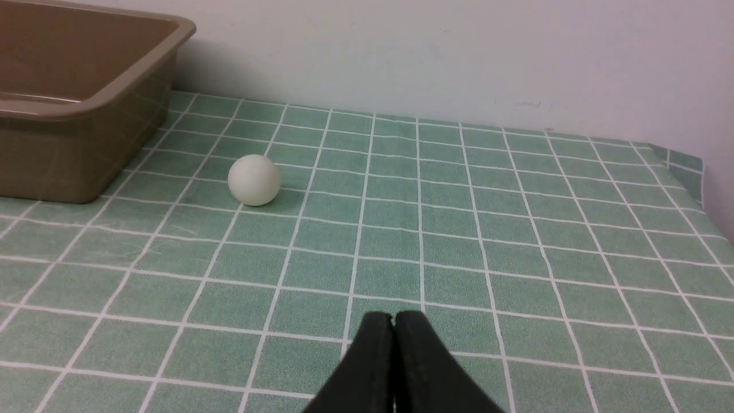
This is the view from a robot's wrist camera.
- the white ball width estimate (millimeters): 40
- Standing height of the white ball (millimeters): 40
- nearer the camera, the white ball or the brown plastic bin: white ball
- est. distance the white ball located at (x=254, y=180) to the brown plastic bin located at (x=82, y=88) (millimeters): 253
